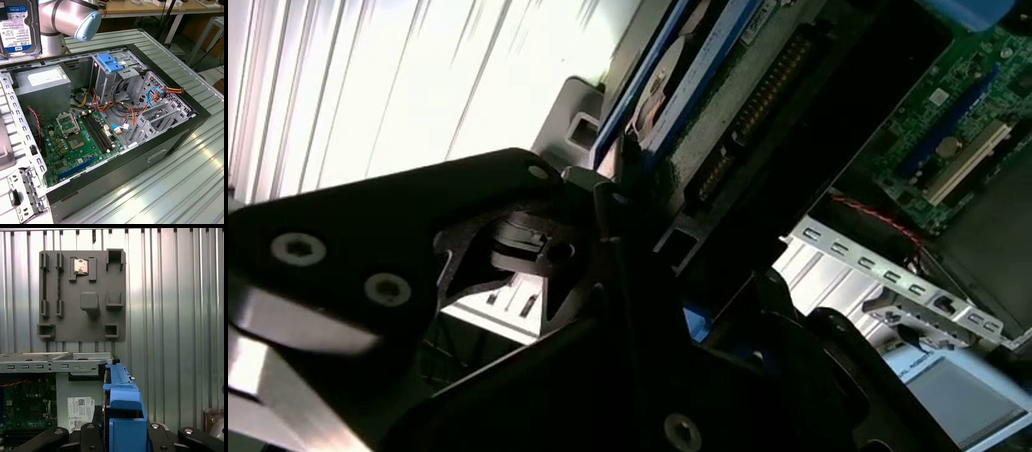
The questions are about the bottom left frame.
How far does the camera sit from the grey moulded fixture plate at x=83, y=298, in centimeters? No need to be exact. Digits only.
30

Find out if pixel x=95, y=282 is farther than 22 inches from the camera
Nope

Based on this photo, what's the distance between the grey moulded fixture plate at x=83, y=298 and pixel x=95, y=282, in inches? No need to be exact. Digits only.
6

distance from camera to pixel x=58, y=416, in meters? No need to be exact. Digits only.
0.29

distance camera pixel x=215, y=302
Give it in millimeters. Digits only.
456

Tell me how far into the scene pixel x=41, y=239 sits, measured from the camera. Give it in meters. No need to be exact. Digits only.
0.44

